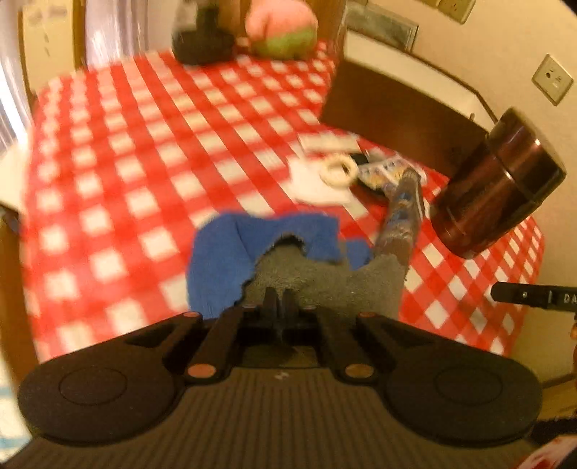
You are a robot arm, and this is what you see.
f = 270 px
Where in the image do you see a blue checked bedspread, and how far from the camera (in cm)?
Not in this picture.

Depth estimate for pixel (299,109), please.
39.8 centimeters.

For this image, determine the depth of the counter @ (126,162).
27.4 centimeters.

